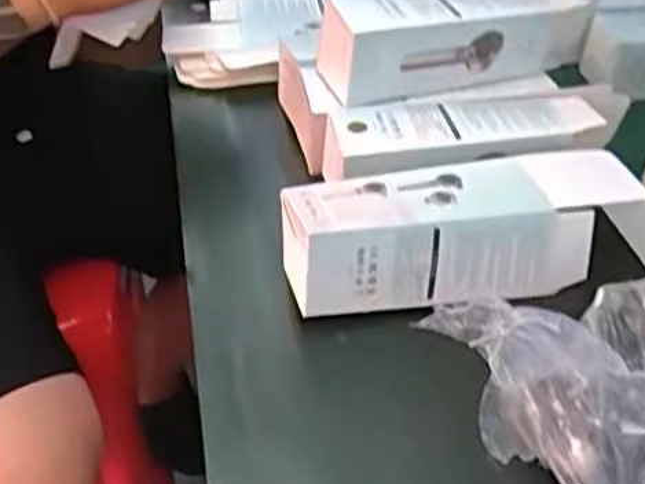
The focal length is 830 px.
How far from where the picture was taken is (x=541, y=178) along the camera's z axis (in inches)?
21.91

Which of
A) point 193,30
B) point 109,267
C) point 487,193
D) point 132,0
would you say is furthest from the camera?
point 109,267

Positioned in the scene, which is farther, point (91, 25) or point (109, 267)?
point (109, 267)

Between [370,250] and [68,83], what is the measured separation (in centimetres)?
43.5

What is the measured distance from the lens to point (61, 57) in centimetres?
74.4

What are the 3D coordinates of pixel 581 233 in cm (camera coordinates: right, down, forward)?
(16.3, -0.6, 52.8)

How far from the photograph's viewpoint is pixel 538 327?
1.203 feet

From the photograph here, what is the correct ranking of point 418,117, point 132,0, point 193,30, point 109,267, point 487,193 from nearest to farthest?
point 487,193 → point 418,117 → point 132,0 → point 193,30 → point 109,267

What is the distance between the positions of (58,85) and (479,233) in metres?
0.466

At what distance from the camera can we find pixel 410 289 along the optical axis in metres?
0.508

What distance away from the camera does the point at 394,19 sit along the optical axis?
0.571 m

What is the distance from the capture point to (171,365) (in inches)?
42.55

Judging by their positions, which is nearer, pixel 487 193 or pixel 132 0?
pixel 487 193

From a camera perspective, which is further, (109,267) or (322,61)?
(109,267)

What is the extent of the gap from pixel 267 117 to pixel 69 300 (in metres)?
0.316

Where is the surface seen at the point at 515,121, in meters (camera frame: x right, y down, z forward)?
(0.135, -0.085, 0.588)

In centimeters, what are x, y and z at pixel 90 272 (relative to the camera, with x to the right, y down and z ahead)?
(-25.9, 3.4, 91.0)

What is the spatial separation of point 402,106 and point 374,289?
162mm

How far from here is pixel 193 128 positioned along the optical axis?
756mm

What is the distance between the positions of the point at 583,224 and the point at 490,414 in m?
0.197

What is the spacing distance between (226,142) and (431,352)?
0.322m

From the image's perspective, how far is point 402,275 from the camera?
1.649 ft

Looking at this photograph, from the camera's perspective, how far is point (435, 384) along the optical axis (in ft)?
1.775
